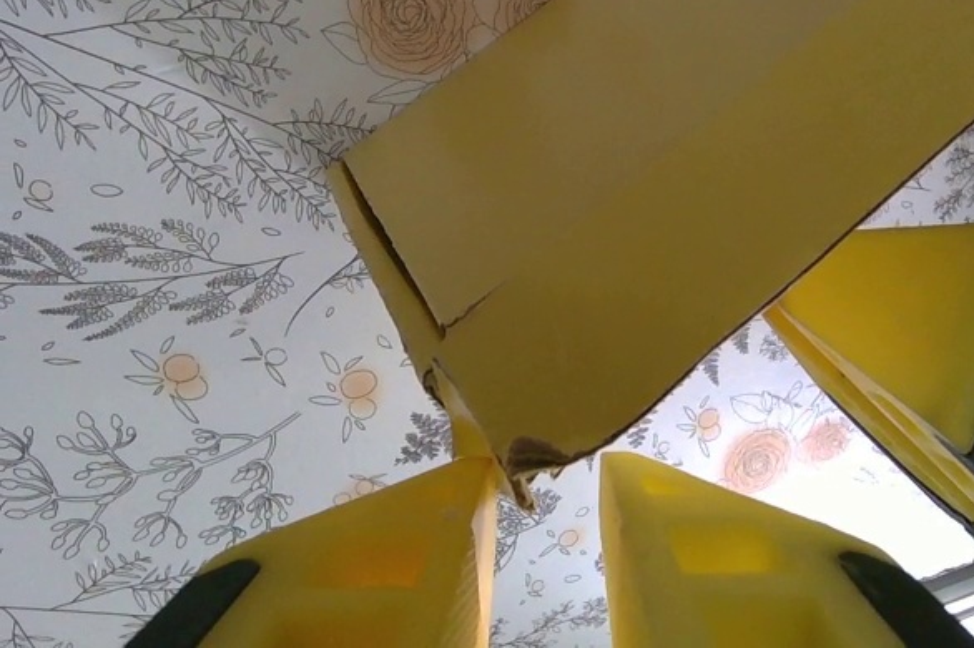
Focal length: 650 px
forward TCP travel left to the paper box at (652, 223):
1.3 centimeters
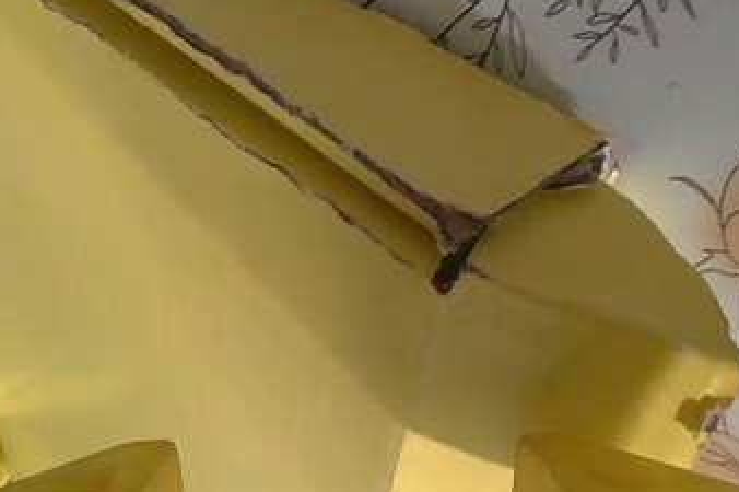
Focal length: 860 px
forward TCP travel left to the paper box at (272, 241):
2.3 centimeters
